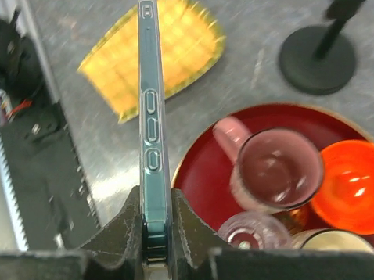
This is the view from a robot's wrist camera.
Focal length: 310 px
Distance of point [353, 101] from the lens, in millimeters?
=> Somewhere near 464 millimeters.
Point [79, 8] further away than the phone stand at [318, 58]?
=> yes
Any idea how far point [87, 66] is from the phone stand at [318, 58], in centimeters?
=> 35.1 centimeters
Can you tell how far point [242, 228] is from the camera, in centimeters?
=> Roughly 41.5 centimeters from the viewpoint.
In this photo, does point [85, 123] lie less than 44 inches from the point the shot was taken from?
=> yes
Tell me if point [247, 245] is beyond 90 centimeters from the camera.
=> no
